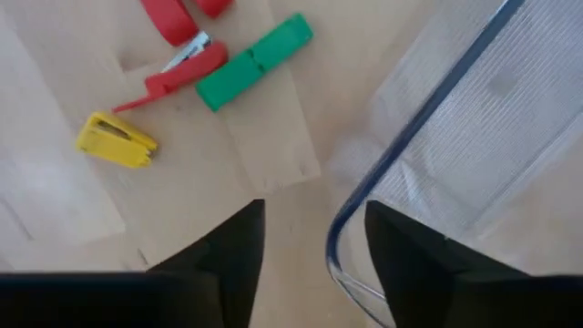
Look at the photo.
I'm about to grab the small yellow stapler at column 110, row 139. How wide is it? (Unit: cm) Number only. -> 2.5
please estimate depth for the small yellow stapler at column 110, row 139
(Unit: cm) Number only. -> 16.8
